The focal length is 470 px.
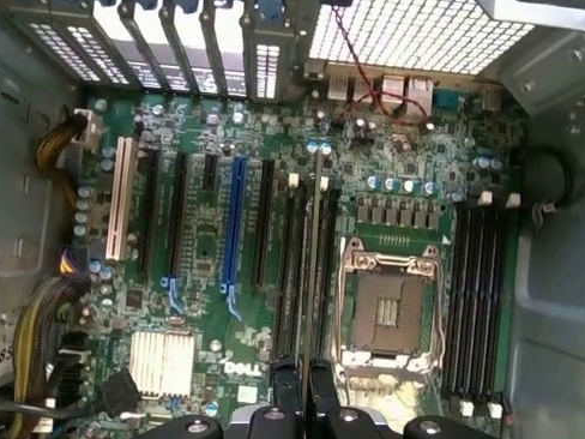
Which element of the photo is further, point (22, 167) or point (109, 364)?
point (109, 364)

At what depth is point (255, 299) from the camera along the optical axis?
33.5cm

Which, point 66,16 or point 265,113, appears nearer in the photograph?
point 66,16

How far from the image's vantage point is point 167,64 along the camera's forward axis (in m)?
0.290

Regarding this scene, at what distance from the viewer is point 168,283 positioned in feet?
1.047

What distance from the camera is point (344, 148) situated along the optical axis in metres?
0.348

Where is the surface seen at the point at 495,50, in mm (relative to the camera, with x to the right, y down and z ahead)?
(117, -97, 283)

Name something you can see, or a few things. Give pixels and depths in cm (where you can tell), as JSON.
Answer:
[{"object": "ram", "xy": [312, 251]}, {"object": "processor socket", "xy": [384, 312], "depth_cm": 33.9}]

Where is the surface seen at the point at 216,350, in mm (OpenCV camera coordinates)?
(-54, 93, 329)

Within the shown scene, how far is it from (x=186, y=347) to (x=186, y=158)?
132 millimetres

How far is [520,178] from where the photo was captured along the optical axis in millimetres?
356

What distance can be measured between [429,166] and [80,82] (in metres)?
0.257

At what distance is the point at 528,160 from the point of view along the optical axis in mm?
350

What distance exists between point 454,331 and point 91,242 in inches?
10.51

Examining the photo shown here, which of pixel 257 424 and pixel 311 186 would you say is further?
pixel 311 186

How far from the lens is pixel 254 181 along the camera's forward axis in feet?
1.118

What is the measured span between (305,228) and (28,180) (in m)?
0.182

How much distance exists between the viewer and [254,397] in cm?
32.9
